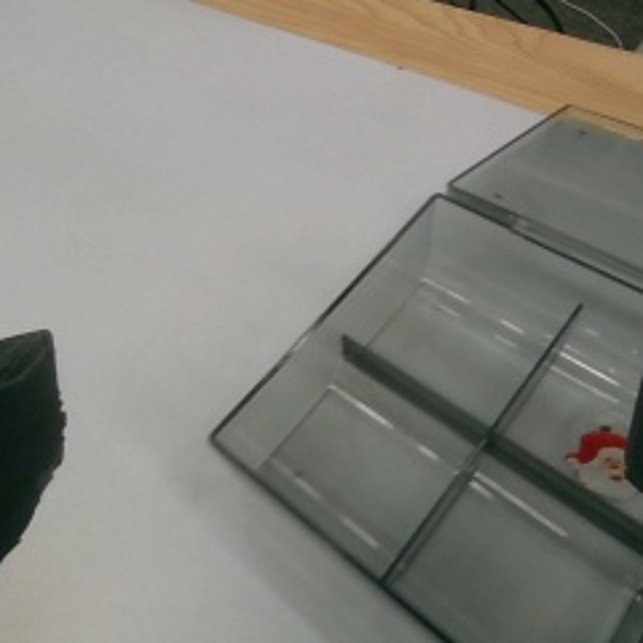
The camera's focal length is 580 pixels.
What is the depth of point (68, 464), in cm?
22.7
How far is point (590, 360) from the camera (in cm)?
21.1
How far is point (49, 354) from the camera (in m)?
0.084
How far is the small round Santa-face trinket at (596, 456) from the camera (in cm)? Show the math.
Actual span: about 2.1 cm
Opposite edges: (592, 433), (605, 497)
Span in pixels = sqrt((605 - 592)^2 + (497 - 433)^2) = 65 px
Distance from the camera = focal length * actual span / span in pixels = 580 * 2.1 / 65 = 18.7 cm
